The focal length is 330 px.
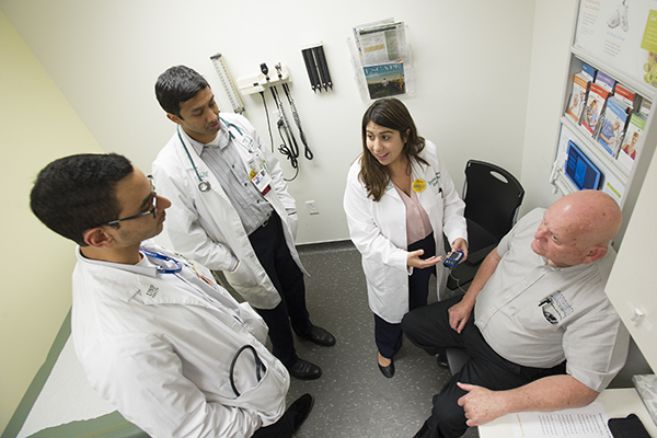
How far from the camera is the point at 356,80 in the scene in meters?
2.05

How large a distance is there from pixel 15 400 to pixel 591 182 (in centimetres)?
259

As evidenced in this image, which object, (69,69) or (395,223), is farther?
(69,69)

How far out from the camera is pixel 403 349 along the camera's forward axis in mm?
2070

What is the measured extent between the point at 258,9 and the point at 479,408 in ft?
7.15

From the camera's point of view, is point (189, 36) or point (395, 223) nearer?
point (395, 223)

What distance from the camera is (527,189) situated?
7.09ft

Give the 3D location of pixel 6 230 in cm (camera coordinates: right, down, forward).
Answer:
(-160, 6, 163)

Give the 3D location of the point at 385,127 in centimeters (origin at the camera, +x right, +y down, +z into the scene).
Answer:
(24, -38, 136)

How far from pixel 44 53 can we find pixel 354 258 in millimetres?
2558

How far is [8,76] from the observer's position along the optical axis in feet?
6.34

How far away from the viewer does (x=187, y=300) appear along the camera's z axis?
105 centimetres

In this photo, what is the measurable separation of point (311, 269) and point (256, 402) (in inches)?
66.0

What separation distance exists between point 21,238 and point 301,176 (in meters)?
1.67

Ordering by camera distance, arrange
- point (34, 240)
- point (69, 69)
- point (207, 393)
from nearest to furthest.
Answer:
1. point (207, 393)
2. point (34, 240)
3. point (69, 69)

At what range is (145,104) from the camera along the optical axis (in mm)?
2270

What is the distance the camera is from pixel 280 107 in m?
2.21

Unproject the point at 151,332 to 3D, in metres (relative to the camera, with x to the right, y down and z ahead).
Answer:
(-0.49, 0.31, 0.91)

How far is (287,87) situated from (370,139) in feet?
3.18

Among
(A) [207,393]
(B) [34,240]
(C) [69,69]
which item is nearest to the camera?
(A) [207,393]

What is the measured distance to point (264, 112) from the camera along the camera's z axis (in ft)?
7.39

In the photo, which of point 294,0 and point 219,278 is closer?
point 294,0

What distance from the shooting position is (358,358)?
208 centimetres
